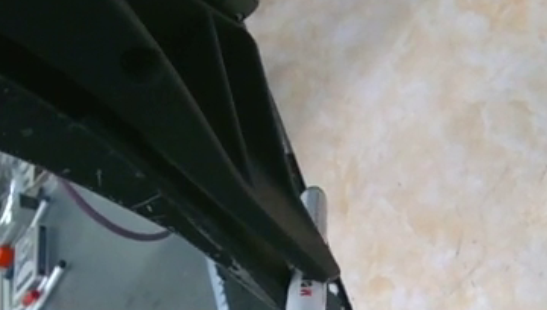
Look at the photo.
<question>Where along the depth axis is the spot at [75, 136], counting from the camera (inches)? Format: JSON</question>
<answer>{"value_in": 5.7}</answer>
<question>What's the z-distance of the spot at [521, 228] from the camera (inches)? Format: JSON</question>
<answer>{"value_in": 15.2}</answer>
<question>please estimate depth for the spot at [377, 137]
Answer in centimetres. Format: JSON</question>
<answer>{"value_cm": 50.9}</answer>
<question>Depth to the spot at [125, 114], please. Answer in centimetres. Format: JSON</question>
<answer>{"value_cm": 14.8}</answer>
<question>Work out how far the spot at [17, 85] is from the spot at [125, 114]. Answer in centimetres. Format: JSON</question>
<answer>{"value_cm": 2.2}</answer>
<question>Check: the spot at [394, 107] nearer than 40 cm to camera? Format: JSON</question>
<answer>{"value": false}</answer>
